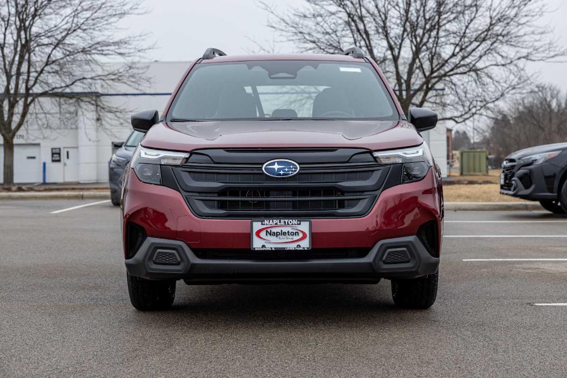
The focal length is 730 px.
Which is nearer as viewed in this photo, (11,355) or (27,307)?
(11,355)

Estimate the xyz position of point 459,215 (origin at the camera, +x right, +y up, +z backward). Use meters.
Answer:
(3.44, -0.51, -14.22)

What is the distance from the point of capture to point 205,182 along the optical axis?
446 centimetres

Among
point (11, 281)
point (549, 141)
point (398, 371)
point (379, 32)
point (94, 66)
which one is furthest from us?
point (549, 141)

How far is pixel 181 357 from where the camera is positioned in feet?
13.0

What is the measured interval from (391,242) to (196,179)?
1259 millimetres

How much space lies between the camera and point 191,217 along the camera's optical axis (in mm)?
4418

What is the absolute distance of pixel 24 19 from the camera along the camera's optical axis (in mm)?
24938

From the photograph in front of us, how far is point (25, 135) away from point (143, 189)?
3832 centimetres

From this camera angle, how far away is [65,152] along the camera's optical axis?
40.3m

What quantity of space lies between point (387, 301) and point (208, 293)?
4.82 feet

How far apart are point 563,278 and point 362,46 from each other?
19.8 m

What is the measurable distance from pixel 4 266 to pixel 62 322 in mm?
2967

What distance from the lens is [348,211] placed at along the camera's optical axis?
4422 mm

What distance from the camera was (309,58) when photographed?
6.20 m

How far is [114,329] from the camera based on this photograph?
463 cm

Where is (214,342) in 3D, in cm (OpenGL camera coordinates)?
(-41, -91, -428)

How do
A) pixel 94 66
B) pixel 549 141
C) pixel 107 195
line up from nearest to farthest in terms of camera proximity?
pixel 107 195 < pixel 94 66 < pixel 549 141

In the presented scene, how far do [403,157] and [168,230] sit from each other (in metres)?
1.53

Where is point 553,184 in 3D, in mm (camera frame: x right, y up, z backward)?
(4553, 84, -12234)

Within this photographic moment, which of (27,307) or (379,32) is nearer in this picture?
(27,307)

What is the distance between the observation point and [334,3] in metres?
24.5

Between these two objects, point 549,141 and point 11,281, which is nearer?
point 11,281
